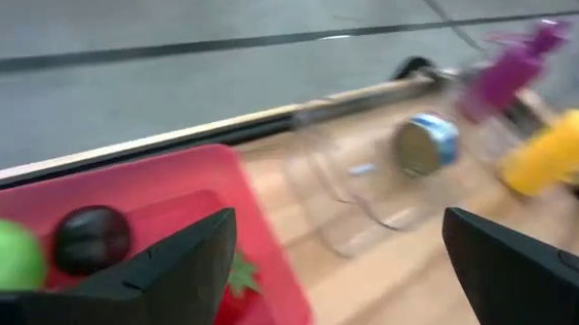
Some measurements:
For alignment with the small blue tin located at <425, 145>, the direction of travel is right.
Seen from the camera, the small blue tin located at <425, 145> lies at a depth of 423 millimetres.
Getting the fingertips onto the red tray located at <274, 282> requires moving 44 millimetres to the left, 144 millimetres down and 142 millimetres forward.
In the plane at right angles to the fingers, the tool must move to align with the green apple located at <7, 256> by 212 millimetres to the left and 78 millimetres down.
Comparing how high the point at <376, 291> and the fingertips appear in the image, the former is lower.
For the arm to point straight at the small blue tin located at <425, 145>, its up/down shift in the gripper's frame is 69 millimetres down.
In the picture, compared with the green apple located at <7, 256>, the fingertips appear higher.
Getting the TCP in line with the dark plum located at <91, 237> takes 183 millimetres to the left and 88 millimetres down.
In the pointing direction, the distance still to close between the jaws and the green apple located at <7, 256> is 86 millimetres.
